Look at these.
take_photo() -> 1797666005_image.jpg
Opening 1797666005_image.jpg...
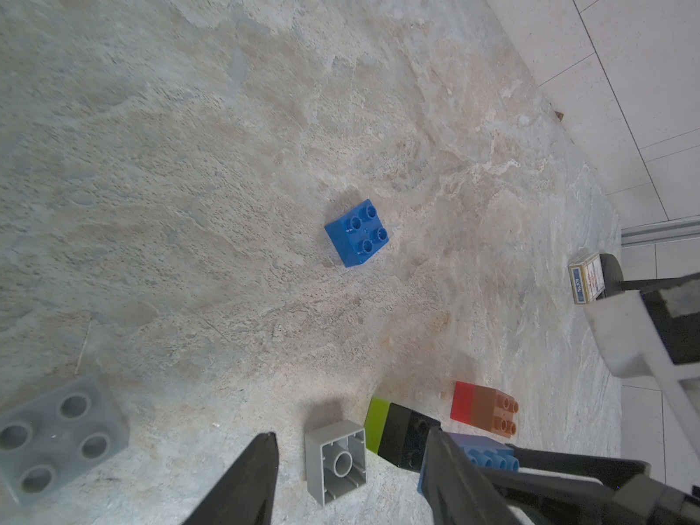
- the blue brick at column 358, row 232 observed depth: 19.2 centimetres
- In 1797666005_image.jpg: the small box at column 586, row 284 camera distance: 42.8 centimetres
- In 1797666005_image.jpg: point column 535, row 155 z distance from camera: 41.3 centimetres
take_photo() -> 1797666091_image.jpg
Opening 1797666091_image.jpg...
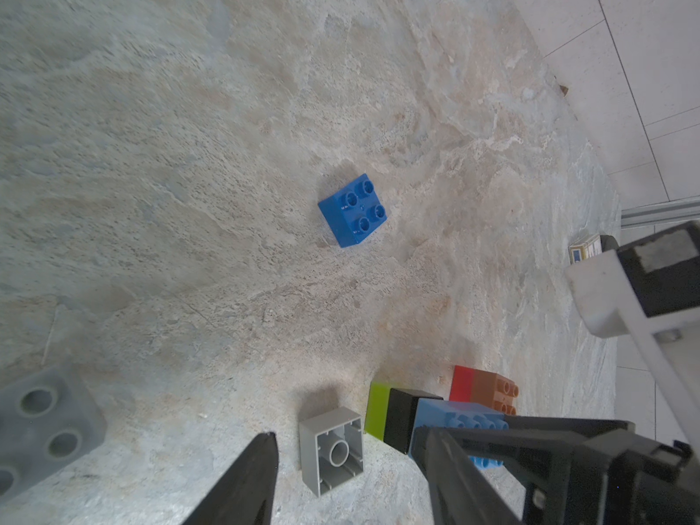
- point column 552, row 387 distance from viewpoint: 36.3 centimetres
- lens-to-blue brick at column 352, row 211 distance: 17.8 centimetres
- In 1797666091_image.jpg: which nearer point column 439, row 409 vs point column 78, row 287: Point column 78, row 287
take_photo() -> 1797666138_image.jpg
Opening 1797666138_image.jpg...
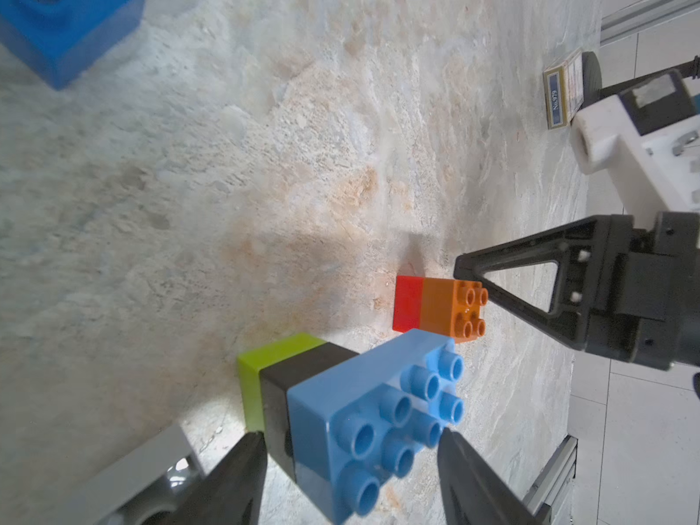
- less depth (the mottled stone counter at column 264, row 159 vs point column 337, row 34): The mottled stone counter at column 264, row 159
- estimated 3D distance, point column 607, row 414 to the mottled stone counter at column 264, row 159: 72.0 centimetres
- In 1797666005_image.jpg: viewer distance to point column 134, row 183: 13.9 centimetres
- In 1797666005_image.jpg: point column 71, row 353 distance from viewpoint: 11.9 centimetres
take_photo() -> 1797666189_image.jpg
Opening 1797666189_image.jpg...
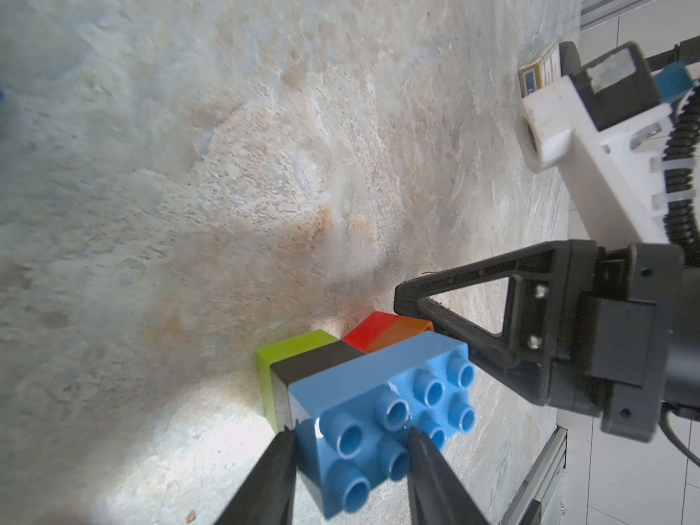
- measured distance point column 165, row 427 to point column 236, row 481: 3.7 centimetres
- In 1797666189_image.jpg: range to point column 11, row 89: 7.3 centimetres
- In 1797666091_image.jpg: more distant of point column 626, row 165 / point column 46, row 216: Point column 626, row 165
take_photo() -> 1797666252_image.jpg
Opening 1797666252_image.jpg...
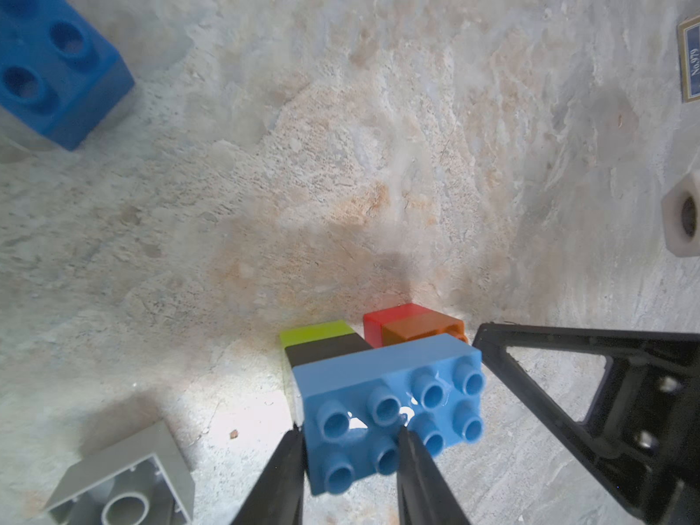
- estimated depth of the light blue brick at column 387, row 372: 8.4 centimetres
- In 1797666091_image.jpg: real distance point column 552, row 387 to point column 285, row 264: 38.4 centimetres
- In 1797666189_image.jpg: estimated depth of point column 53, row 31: 7.8 centimetres
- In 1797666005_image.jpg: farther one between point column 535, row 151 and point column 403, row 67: Point column 535, row 151
